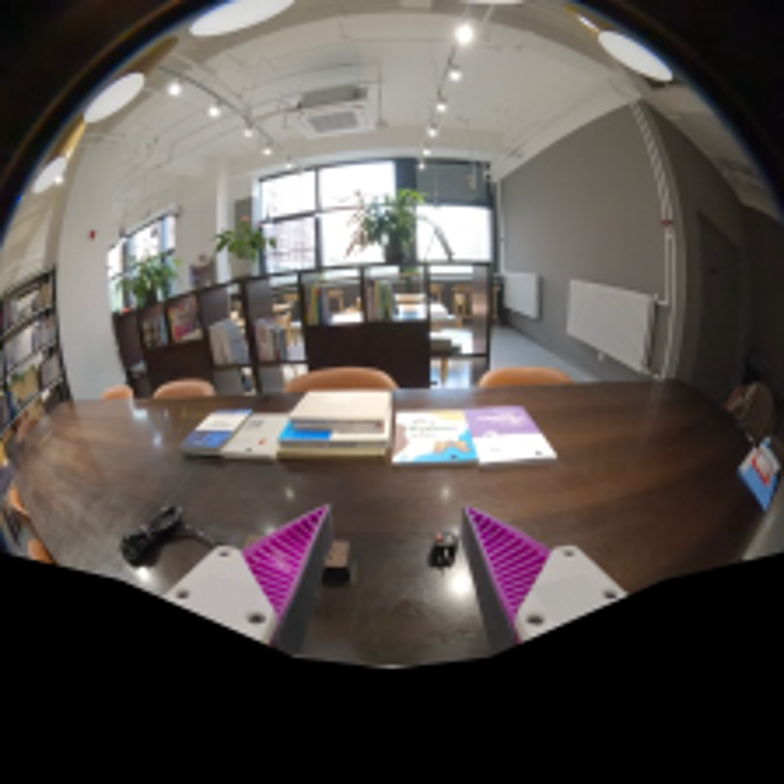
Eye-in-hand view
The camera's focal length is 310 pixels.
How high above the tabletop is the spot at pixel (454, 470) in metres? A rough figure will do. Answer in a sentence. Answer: Its height is 0.00 meters.
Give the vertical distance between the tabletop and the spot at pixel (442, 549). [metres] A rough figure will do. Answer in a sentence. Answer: Its height is 0.03 meters.
